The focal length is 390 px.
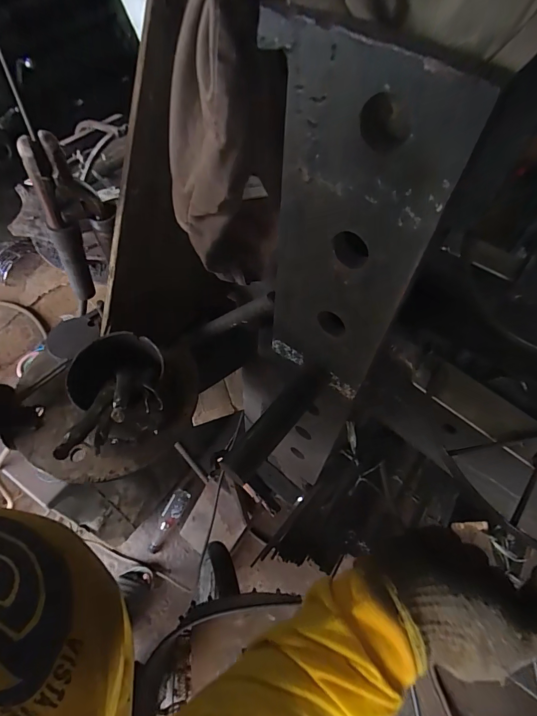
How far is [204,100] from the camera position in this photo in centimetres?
27.2

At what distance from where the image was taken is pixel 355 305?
343mm

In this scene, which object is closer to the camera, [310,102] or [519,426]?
[310,102]

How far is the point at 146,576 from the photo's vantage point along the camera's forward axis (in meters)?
1.119

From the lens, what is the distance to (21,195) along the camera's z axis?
775 millimetres

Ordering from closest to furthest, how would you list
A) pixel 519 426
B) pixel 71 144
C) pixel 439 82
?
pixel 439 82 < pixel 519 426 < pixel 71 144

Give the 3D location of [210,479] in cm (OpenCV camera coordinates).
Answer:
(-15.9, 33.4, 105.9)

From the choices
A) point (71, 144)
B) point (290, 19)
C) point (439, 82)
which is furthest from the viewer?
point (71, 144)

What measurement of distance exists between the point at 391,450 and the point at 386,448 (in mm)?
14

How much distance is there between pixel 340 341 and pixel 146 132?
376 millimetres

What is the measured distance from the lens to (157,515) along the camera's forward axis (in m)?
1.212

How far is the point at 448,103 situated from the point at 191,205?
226mm

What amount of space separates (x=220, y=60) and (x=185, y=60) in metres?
0.045

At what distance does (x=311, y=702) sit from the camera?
0.754ft

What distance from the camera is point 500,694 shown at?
0.962 m

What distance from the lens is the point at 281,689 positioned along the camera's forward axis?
0.780 feet

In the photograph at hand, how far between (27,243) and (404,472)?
182.6cm

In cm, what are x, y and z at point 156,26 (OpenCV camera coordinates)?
(-13.5, -40.2, 47.3)

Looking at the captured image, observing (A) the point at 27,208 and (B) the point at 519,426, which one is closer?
(B) the point at 519,426

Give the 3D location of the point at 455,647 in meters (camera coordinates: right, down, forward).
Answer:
(0.118, 0.183, 0.243)

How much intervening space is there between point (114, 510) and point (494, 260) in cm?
98.3

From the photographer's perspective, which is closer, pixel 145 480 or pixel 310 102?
pixel 310 102

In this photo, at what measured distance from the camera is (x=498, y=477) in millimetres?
475
